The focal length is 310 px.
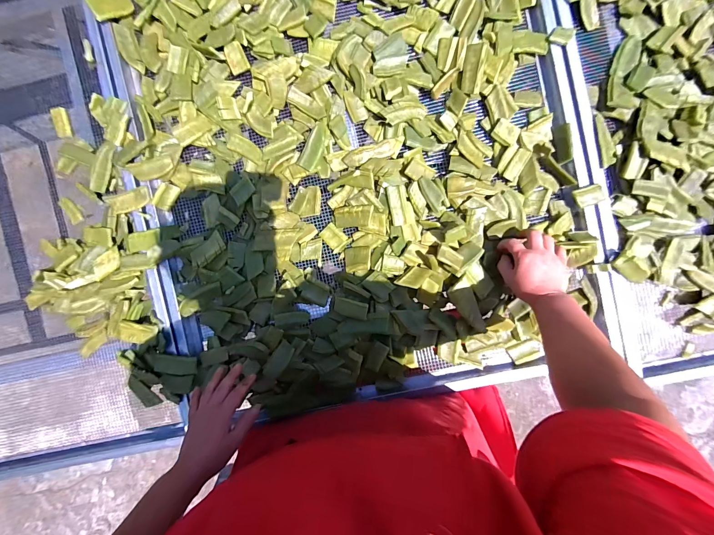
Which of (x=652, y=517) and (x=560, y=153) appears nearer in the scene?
(x=652, y=517)

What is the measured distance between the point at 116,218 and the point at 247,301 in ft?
0.82

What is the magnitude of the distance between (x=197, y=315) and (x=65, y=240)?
0.25m

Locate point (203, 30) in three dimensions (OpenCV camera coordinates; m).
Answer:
(-0.253, -0.392, 0.509)

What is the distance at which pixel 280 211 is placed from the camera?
55.3 centimetres

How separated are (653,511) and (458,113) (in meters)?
0.53

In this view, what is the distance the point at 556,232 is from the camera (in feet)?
1.73

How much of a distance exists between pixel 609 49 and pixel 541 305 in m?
0.47

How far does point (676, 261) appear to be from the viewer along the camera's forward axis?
19.87 inches

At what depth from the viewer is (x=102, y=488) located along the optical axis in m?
0.93

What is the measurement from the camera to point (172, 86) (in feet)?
1.69

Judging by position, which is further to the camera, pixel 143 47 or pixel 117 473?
pixel 117 473

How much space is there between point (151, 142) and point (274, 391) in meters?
0.47

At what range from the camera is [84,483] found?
3.026 ft

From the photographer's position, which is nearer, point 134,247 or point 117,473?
point 134,247

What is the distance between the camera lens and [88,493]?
92.4cm

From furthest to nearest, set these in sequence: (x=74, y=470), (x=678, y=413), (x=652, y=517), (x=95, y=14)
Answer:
1. (x=678, y=413)
2. (x=74, y=470)
3. (x=95, y=14)
4. (x=652, y=517)

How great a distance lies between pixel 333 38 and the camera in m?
0.53

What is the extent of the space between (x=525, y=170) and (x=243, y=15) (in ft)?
1.78

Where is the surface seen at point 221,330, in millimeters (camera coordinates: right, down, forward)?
(-234, 109, 532)

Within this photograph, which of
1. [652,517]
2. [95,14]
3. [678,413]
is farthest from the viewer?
[678,413]

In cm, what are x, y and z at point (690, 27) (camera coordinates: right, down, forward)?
(52.4, -37.8, 48.5)

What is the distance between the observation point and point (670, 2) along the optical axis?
47.8 centimetres
